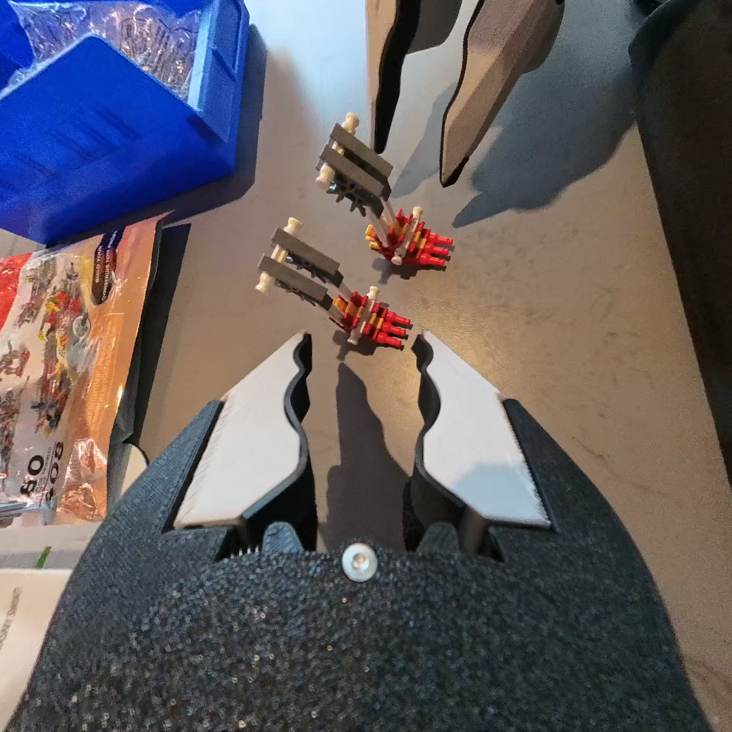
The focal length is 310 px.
The nearer to the camera, of the point at (205, 209) and the point at (157, 463), is the point at (157, 463).
Relative to the camera, the point at (155, 163) sits at a depth of 24.0 cm.
For the point at (142, 218) versus the point at (106, 405), the deeper object is the point at (142, 218).
The vector from the point at (142, 218) to the point at (205, 209) has a length of 8.1 cm.
Measured from the camera, the closer of the point at (26, 340) and the point at (353, 307) is the point at (353, 307).
In the real scene, the point at (106, 405) and the point at (157, 463) are separated by 19.6 cm, point to point.
